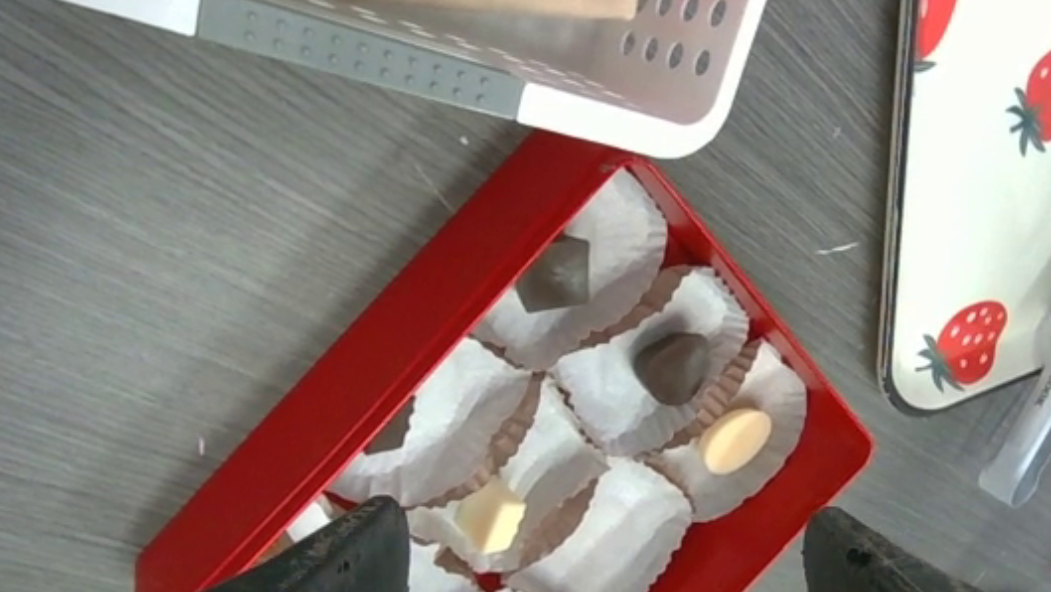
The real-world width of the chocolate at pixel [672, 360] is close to three centimetres.
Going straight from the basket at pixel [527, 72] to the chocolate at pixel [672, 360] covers fifteen centimetres.
